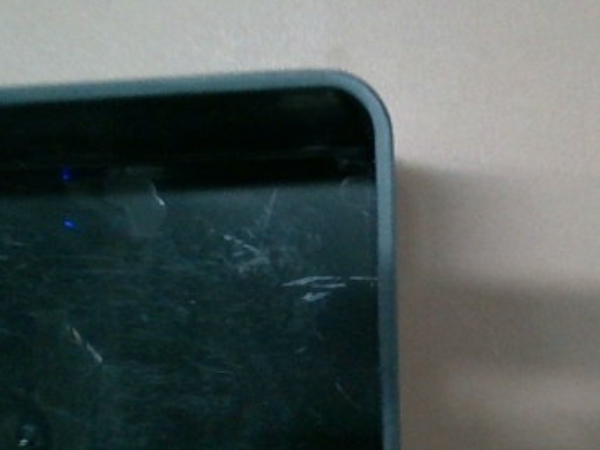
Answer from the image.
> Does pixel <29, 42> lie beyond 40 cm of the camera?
no
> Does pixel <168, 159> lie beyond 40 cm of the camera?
no
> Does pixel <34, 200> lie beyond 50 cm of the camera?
no
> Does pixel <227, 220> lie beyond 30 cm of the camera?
no
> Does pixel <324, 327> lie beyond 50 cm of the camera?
no
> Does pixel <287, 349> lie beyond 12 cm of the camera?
yes
